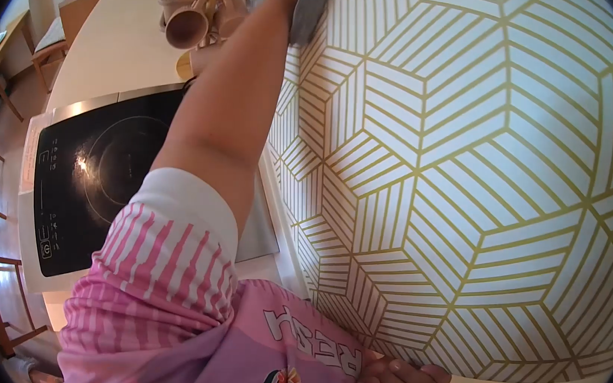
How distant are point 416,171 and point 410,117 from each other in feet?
0.134

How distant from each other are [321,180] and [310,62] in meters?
0.150

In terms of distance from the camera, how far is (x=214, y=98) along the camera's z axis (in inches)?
6.89

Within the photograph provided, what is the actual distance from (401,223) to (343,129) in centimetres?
11.0

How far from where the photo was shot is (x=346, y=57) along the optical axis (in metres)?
0.200

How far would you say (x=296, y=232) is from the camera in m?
0.374

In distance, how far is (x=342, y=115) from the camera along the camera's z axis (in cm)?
22.4

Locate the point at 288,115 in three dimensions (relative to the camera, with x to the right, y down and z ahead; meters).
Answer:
(-0.027, -0.114, 0.333)

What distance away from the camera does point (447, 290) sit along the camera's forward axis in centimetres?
14.3

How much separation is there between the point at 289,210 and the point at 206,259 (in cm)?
25.8

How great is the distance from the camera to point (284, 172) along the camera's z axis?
1.235ft

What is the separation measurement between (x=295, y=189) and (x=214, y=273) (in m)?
0.231

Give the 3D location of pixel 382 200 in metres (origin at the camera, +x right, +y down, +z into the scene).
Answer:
(0.067, 0.008, 0.198)

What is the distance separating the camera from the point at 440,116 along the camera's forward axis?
13.1 centimetres

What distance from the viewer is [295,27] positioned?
20.9 centimetres

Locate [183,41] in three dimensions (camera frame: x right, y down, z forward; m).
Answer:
(-0.242, -0.292, 0.332)

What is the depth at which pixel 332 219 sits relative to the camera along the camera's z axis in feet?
0.894

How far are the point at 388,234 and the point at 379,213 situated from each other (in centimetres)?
2.1
